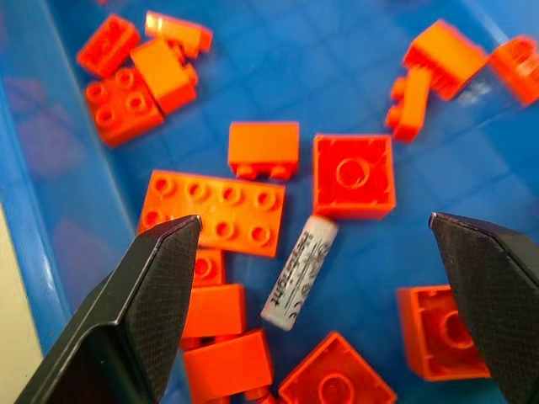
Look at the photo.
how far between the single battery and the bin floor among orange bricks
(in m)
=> 0.102 m
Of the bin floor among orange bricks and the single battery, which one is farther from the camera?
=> the bin floor among orange bricks
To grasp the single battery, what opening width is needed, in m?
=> 0.013 m
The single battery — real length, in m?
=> 0.047 m
